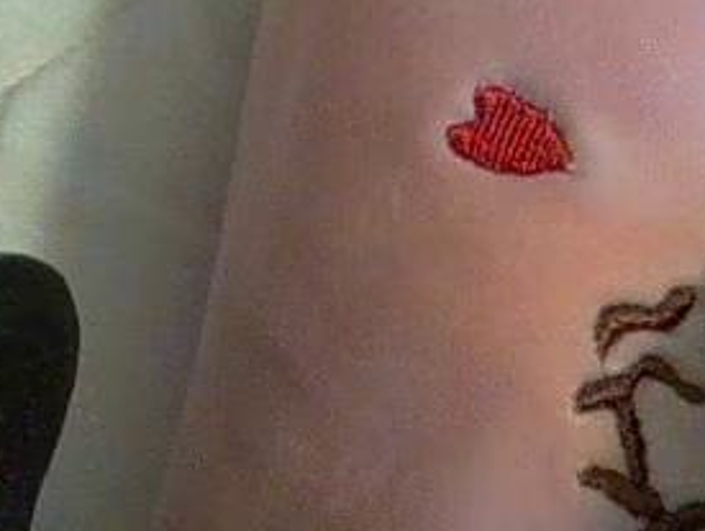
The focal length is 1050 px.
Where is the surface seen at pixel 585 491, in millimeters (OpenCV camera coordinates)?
(19, 18, 89)

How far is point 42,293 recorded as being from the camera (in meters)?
0.101

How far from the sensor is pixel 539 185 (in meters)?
0.096

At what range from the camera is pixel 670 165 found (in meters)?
0.096

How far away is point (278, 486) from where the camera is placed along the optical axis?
96 mm

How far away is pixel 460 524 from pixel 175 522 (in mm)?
30

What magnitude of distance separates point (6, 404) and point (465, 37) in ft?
0.174

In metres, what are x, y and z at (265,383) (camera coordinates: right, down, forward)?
(-0.008, 0.011, 0.099)

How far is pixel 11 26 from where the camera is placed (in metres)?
0.154

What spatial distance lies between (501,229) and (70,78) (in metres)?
0.088

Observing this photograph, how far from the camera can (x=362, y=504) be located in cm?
9.2

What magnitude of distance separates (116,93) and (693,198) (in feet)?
0.314

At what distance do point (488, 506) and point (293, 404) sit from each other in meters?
0.020

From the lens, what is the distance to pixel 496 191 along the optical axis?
96 mm

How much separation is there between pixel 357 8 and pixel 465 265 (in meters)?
0.031

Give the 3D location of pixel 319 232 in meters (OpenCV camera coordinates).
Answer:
(-0.003, -0.003, 0.103)

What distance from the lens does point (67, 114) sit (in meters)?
0.156

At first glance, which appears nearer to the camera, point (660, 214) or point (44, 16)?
point (660, 214)

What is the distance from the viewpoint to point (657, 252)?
95 mm
